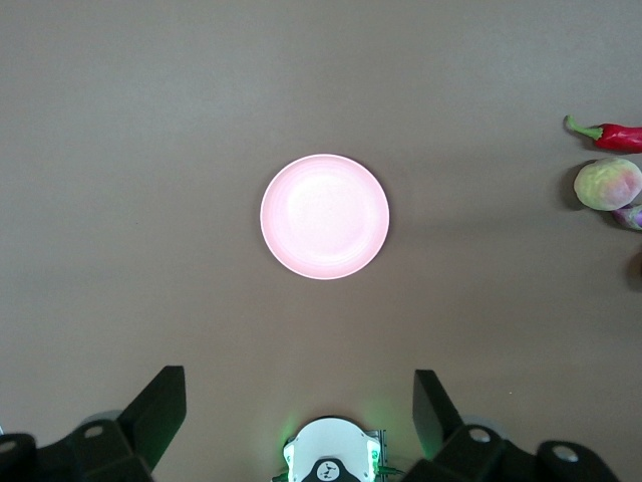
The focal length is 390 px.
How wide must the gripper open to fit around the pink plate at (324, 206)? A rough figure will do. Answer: Around 0.20m
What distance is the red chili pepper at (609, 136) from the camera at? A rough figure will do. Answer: Around 0.55m
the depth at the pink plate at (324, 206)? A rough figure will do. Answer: Around 0.62m
